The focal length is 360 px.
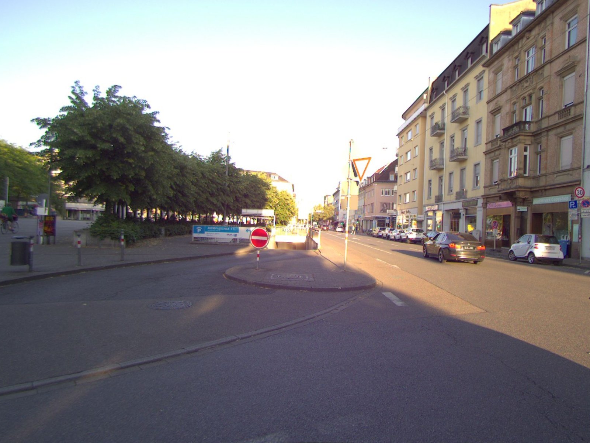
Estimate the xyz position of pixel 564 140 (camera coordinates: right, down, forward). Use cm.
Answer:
(1717, -496, 2209)

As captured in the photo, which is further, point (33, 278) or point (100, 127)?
point (100, 127)

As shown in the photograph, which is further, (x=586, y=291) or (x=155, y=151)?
(x=155, y=151)

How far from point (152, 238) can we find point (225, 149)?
64.6 ft

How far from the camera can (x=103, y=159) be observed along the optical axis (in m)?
16.2

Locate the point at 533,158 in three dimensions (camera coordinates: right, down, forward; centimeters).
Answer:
(1700, -430, 2492)

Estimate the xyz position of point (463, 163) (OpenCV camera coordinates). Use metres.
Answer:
(17.06, -5.63, 35.79)

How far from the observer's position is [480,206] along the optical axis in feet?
105

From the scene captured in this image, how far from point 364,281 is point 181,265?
6.31 m

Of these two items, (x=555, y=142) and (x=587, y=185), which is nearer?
(x=587, y=185)

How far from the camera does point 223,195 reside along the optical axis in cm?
3895

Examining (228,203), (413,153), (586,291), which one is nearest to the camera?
(586,291)

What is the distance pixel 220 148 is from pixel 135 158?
951 inches

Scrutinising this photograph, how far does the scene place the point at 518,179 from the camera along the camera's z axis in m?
25.0

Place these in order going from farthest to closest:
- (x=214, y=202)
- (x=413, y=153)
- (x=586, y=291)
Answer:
(x=413, y=153) > (x=214, y=202) > (x=586, y=291)

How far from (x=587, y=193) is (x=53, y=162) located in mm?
26936

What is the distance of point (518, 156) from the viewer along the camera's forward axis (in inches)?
986

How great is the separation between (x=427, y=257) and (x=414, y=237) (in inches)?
834

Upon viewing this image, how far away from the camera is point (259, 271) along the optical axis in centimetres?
1073

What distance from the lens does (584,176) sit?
20.1 m

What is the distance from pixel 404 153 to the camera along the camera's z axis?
5743cm

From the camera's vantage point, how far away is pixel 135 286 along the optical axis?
334 inches

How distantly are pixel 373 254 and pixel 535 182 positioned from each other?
14.4m
